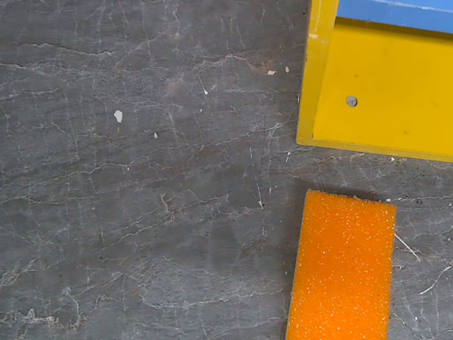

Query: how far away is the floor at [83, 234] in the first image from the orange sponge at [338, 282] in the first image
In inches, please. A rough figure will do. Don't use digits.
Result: Seven inches
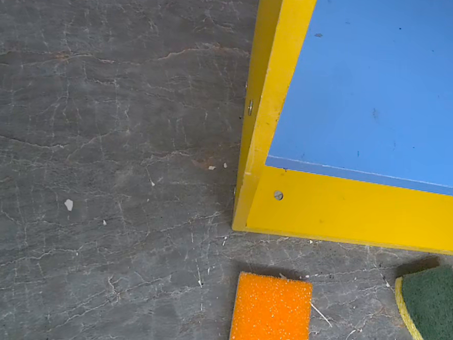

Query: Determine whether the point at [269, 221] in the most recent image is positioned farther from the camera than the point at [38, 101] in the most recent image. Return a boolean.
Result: False
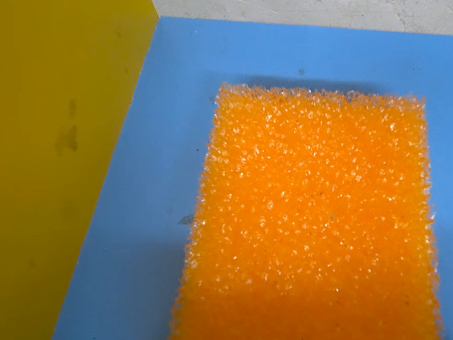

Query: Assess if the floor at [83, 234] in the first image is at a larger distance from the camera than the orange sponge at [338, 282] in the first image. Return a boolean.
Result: True
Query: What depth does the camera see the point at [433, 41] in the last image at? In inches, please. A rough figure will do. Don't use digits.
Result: Six inches
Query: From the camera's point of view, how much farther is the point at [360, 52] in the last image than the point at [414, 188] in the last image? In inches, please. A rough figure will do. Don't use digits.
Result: Two inches
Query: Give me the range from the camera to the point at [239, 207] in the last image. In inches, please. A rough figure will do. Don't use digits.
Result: Four inches
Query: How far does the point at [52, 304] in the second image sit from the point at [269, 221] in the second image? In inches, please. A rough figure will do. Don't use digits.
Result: Eight inches
